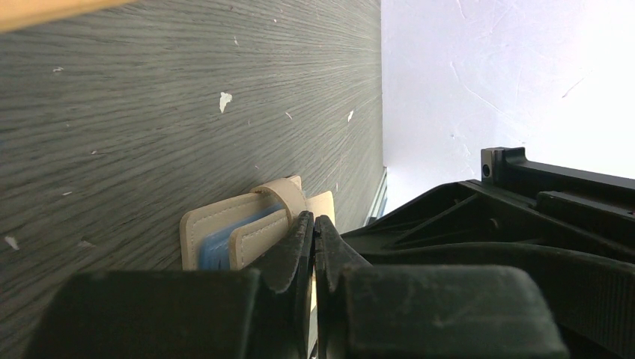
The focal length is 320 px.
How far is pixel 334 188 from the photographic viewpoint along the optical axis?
29.1 cm

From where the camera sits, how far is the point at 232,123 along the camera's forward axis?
134mm

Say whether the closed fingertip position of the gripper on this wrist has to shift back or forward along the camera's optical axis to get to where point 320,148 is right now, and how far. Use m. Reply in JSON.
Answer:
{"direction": "forward", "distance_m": 0.103}

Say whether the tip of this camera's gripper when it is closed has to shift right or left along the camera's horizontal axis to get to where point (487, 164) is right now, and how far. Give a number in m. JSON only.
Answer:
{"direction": "right", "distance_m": 0.082}

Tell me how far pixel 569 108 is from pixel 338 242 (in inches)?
24.69

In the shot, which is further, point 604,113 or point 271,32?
point 604,113

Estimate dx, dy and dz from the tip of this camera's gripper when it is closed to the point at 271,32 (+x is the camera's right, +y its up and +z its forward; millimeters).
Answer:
(-21, 94, 16)

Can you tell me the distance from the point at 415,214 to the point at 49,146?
14.4 cm

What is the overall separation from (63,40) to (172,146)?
3.9 centimetres

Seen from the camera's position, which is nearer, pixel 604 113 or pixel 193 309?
pixel 193 309

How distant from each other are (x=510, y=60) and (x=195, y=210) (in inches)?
23.96

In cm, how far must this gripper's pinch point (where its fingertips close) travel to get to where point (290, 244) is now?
4.7

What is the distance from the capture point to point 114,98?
8.2 cm

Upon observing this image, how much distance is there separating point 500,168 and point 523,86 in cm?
51.4

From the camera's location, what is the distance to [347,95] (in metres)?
0.334

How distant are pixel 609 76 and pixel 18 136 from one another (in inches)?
28.01

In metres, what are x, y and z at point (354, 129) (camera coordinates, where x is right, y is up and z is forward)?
(0.043, 0.059, 0.370)

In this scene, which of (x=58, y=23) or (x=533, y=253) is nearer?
(x=58, y=23)

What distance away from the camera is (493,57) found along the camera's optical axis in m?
0.550

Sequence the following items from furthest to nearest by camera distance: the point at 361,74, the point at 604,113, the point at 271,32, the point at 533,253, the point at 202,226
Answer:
the point at 604,113 → the point at 361,74 → the point at 271,32 → the point at 202,226 → the point at 533,253

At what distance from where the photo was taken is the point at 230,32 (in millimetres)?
131

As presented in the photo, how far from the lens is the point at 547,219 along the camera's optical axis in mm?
103

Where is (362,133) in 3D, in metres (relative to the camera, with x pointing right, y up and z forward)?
(0.057, 0.061, 0.412)

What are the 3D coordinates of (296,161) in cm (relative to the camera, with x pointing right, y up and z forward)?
(-1.3, 1.3, 20.3)

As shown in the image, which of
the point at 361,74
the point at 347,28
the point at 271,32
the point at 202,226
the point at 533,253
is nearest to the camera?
the point at 533,253

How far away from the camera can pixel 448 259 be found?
113 millimetres

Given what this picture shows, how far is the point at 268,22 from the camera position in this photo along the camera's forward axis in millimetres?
163
